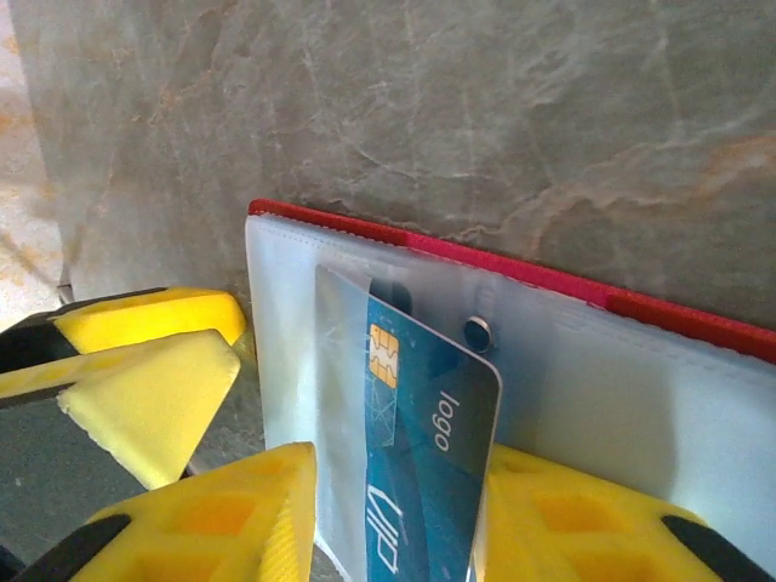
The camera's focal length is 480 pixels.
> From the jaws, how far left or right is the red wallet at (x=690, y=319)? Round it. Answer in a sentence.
Measured left/right from the fingertips, the red wallet at (x=690, y=319) sits 4 cm to the right.
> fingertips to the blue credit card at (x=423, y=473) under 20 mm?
yep
